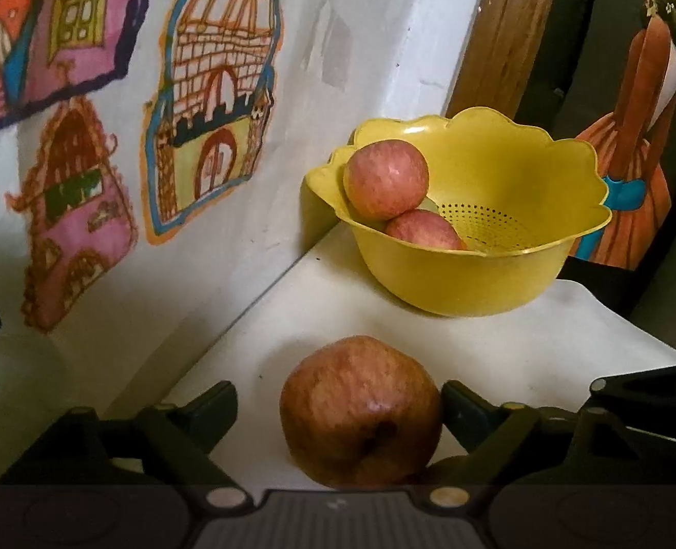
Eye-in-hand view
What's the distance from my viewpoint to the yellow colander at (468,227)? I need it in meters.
Around 0.35m.

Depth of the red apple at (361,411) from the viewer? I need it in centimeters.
The red apple at (361,411) sits about 12cm away.

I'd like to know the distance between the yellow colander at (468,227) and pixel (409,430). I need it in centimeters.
26cm or so.

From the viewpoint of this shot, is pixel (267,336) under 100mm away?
no

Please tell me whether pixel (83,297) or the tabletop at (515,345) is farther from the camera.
The tabletop at (515,345) is further away.

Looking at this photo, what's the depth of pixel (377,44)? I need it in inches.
Roughly 11in.

